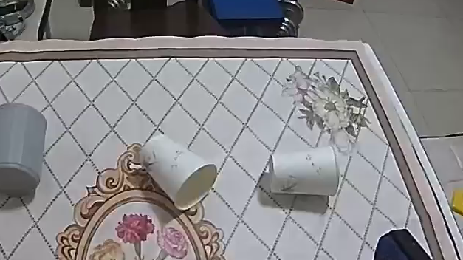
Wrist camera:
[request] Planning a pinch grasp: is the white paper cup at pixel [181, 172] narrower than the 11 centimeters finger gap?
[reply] Yes.
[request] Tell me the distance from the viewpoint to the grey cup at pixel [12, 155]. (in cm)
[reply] 55.3
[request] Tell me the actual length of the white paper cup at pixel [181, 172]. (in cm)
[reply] 10.4
